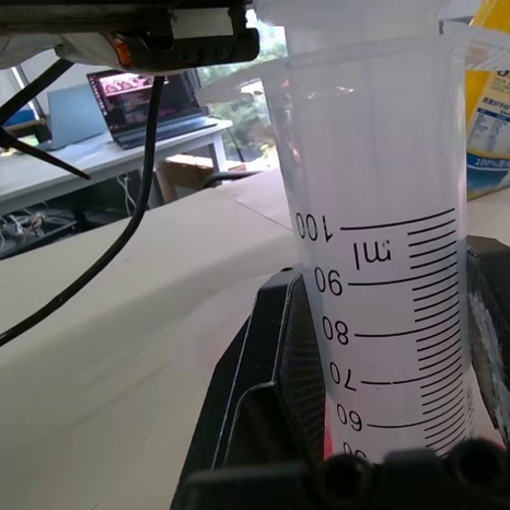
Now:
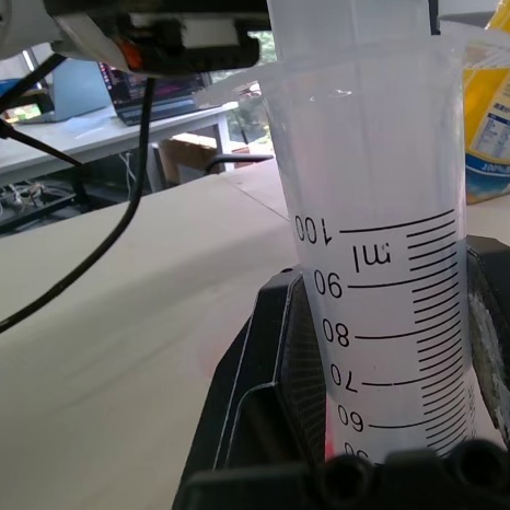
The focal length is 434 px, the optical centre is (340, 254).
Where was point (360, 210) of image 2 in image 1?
moved
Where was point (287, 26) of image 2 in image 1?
moved
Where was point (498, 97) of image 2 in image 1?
[487, 91]
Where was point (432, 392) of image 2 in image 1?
moved
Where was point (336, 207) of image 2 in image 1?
moved
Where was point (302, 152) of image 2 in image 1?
moved
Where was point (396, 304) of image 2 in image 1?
moved
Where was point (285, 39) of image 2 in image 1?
moved
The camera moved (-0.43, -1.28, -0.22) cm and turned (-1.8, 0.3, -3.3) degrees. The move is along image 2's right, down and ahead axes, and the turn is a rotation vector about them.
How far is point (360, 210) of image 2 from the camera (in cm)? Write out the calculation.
Same point in image 1: it moved, so can't triangulate
Depth ≈ 7.4 cm
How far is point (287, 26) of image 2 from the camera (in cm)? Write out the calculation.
Same point in image 1: it moved, so can't triangulate
Depth ≈ 7.3 cm
